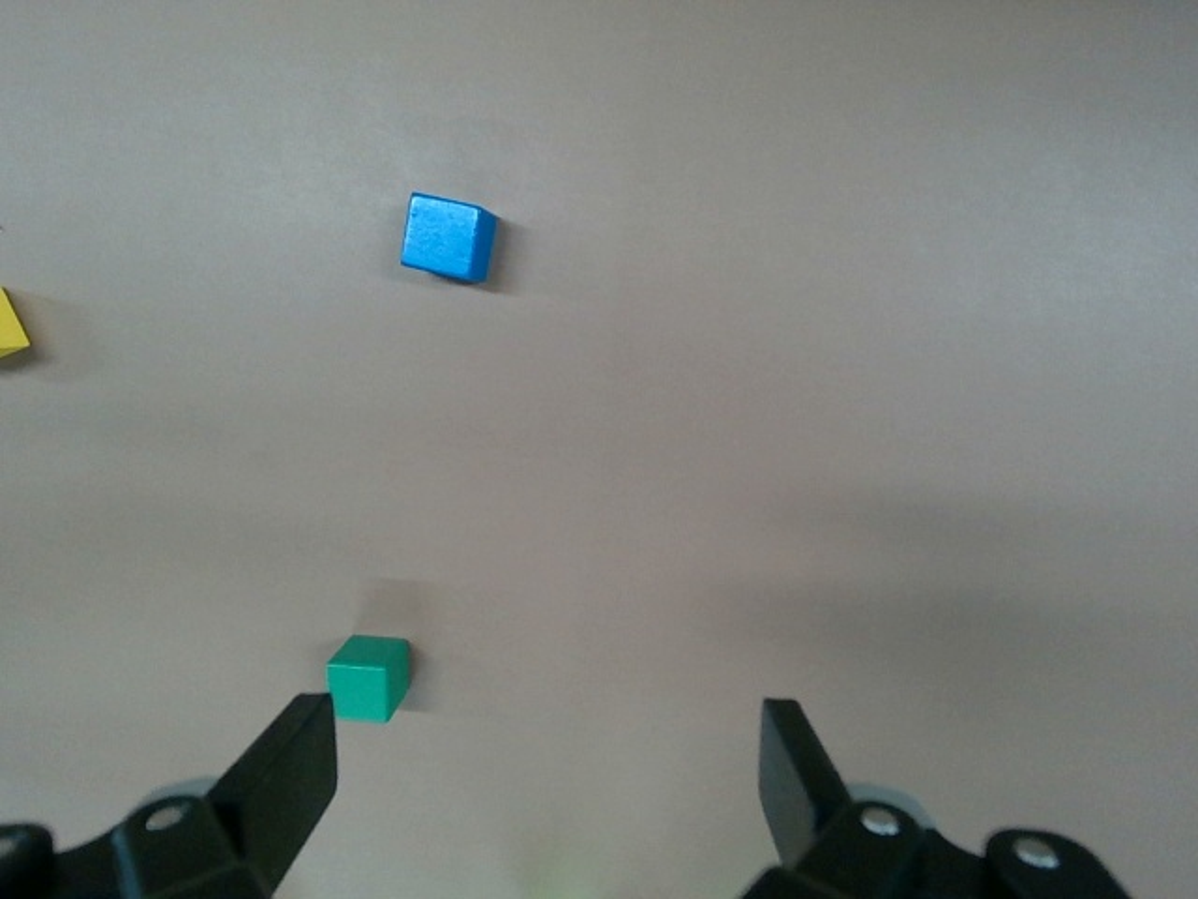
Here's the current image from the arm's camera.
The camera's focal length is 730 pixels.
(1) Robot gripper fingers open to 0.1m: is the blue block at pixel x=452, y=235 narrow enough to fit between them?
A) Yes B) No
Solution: A
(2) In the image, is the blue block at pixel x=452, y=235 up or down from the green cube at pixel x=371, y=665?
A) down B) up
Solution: B
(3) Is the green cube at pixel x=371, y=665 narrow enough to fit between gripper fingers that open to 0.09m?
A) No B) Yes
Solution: B
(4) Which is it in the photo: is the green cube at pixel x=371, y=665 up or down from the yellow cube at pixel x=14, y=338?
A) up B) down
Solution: B
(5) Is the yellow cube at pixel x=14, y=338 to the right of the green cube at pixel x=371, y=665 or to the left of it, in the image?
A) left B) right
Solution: A
